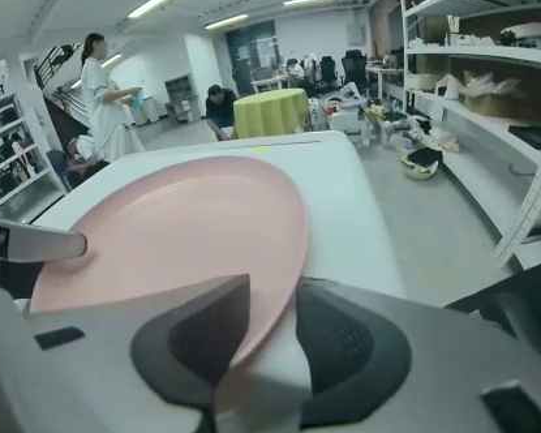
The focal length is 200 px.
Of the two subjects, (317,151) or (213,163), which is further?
(317,151)

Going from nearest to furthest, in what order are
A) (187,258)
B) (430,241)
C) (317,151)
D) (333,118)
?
(187,258) < (317,151) < (430,241) < (333,118)

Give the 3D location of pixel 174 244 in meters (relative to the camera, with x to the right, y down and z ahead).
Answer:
(-0.079, 0.025, 0.155)

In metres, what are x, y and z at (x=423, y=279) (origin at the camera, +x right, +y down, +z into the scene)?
(0.803, 0.369, 0.899)

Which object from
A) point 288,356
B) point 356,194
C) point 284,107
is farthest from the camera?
point 284,107

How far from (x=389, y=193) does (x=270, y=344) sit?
1621 millimetres

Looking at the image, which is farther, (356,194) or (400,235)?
(400,235)

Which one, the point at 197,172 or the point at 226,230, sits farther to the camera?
the point at 197,172

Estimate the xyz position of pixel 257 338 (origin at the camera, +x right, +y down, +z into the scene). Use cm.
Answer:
(-0.8, 7.6, 11.6)

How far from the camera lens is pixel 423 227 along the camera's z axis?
43.88 inches

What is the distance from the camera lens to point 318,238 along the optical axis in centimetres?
15.8

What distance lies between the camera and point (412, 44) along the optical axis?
4.318 feet

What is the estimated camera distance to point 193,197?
0.18 meters

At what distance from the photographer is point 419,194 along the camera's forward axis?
1.31 m

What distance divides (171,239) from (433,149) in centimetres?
197.6

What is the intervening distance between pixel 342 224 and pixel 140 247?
178 millimetres

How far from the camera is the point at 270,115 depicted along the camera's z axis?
1267mm

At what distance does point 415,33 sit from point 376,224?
286.7 centimetres

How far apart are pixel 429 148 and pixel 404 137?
10.37 inches

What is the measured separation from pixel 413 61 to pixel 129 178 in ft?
11.51

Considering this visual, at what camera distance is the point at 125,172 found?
1.216 feet

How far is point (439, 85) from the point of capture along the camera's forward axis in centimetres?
113.0

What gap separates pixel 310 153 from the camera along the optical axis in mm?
280
